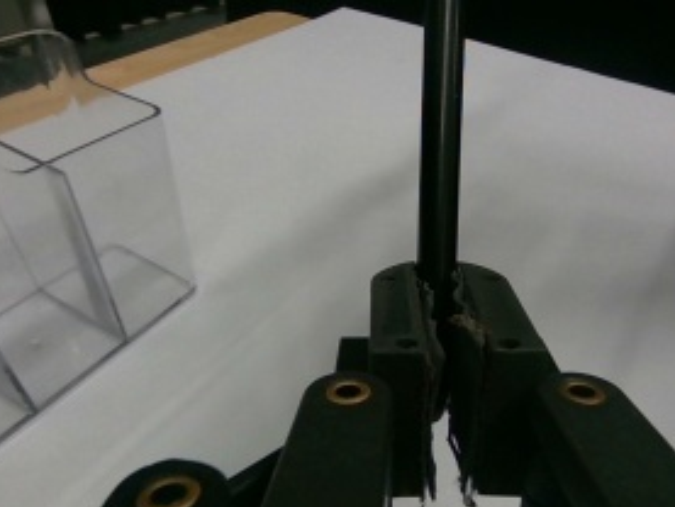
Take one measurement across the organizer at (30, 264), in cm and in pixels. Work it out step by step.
Actual size ≈ 14.0 cm
Opposite edges: (31, 32), (31, 415)
Apparent size = 415 - 32 = 383 px
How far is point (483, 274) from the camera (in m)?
0.101
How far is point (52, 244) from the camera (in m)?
0.171
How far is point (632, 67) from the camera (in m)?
0.576
